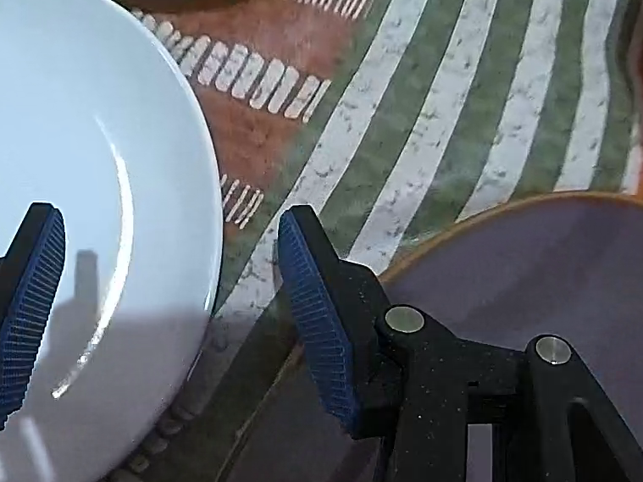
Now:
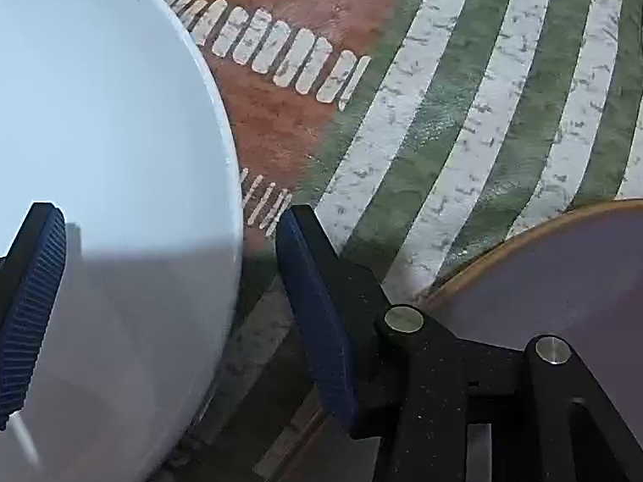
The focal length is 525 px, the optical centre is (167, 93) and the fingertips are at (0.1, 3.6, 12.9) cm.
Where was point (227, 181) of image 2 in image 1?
[208, 186]
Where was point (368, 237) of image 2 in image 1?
[330, 226]
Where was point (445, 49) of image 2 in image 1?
[396, 70]
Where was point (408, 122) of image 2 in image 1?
[363, 130]
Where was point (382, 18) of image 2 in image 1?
[342, 47]
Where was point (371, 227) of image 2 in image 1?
[333, 217]
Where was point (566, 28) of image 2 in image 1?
[506, 46]
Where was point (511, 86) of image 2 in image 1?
[455, 97]
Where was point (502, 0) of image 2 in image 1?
[448, 26]
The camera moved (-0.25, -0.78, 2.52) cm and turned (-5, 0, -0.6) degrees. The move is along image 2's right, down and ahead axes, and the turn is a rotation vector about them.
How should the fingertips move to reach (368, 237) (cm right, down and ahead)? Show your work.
In image 1: (330, 226)
Lens distortion: significant, but it mostly cancels in the depth
Corrected for the turn = (330, 226) rotated by (5, 0, 0.6) degrees = (326, 180)
Disparity in y = 180 - 237 = -57 px
Pixels from centre = 180 - 93 = 87 px
Depth = (focal length × move down - pixels from centre × move ahead) / disparity = (525 × (-0.78) - 87 × 2.52) / (-57) = (-409.5 - 219.24) / (-57) = -628.74 / (-57) = 11.0 cm
Right of the camera ≈ 4.5 cm
Down from the camera ≈ 3.3 cm
From the fingertips = (right, down, depth) - fingertips = (4.5, 3.3, 11.0) - (0.1, 3.6, 12.9) = (4.4, -0.3, -1.9) cm
If I closed now, would that point be between the fingertips? maybe
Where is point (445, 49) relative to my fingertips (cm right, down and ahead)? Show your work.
In image 1: (396, 70)
Lens distortion: too large to triangulate
Estimated depth ≈ 12.2 cm
Right of the camera ≈ 7.2 cm
Down from the camera ≈ -1.1 cm
From the fingertips = (right, down, depth) - fingertips = (7.2, -1.1, 12.2) - (0.1, 3.6, 12.9) = (7.1, -4.7, -0.7) cm
If I closed now, would that point be between the fingertips? no
